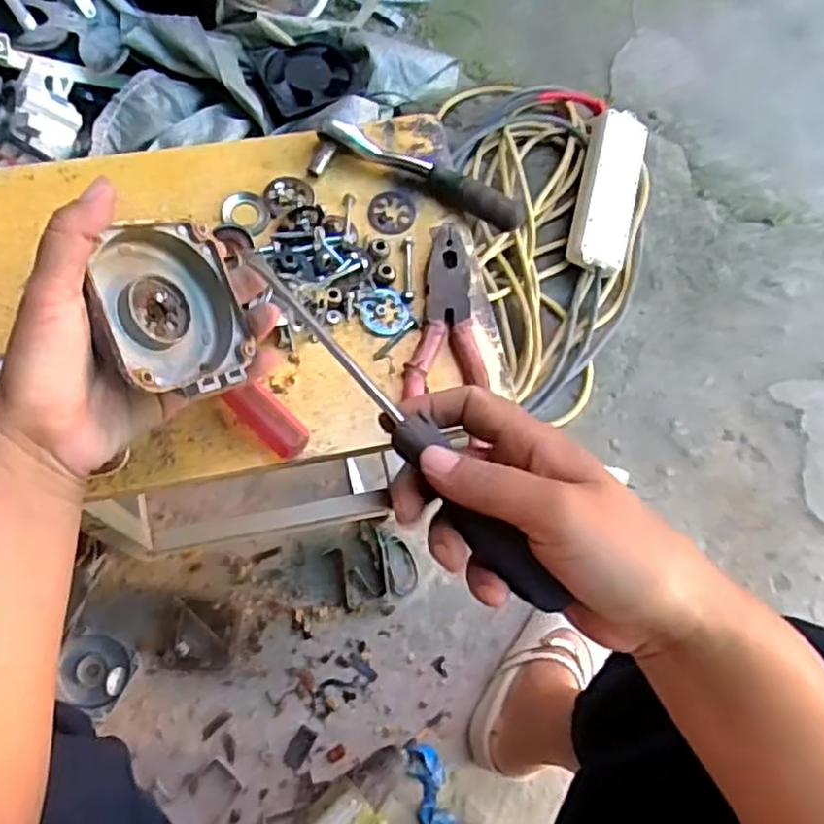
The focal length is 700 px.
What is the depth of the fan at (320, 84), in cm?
93.8
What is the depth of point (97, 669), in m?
0.778
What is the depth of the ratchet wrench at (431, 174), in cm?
47.8
